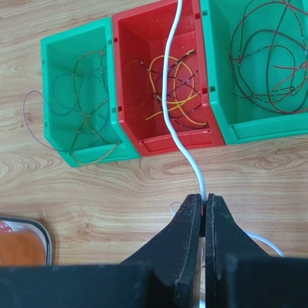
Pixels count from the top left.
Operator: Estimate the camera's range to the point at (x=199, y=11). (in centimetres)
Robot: Somewhere near 39.6 cm.
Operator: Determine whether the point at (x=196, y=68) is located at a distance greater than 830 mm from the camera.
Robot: No
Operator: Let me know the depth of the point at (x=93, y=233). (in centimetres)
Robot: Somewhere near 54.1 cm.
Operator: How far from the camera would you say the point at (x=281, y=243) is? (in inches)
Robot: 15.7 in or so.
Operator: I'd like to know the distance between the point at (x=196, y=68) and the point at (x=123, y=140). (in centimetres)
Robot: 13.9 cm or so.
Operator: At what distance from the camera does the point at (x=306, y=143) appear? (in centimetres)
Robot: 39.6 cm or so.
